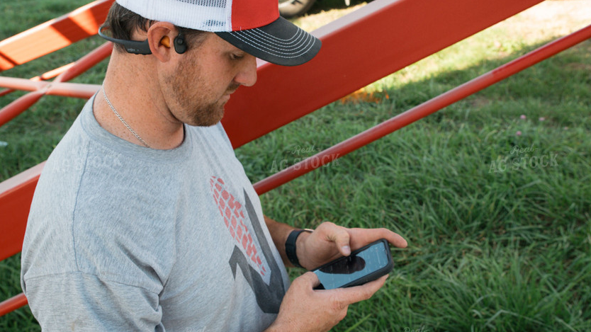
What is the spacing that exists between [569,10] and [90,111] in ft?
19.3

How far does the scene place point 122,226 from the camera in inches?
39.6

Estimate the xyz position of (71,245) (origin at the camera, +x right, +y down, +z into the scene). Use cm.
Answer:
(-38, 14, 95)

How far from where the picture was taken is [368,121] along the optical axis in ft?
13.1

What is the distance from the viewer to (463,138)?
11.2ft

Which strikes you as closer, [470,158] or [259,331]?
[259,331]

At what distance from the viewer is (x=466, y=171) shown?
3092mm

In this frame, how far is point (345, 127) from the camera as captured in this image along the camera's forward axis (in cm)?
380

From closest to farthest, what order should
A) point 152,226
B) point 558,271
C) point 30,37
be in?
point 152,226, point 558,271, point 30,37

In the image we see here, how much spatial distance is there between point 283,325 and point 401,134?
2501 mm

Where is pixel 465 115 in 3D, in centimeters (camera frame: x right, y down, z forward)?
(119, -36, 380)

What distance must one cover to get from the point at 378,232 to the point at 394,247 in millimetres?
1299

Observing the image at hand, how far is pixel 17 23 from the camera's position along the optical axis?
21.8 ft

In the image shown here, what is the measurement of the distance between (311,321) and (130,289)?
45cm

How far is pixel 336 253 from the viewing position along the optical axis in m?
1.64

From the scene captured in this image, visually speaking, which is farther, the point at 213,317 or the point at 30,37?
the point at 30,37

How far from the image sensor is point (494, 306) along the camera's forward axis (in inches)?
90.7

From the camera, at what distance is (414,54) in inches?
49.3

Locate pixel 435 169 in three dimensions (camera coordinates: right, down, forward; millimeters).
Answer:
(797, 20, 3110)

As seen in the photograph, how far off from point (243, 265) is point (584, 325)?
161cm

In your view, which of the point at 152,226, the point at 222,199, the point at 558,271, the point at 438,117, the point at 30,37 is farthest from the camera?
the point at 438,117

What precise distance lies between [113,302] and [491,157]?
2.67 metres

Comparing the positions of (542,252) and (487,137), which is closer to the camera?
(542,252)
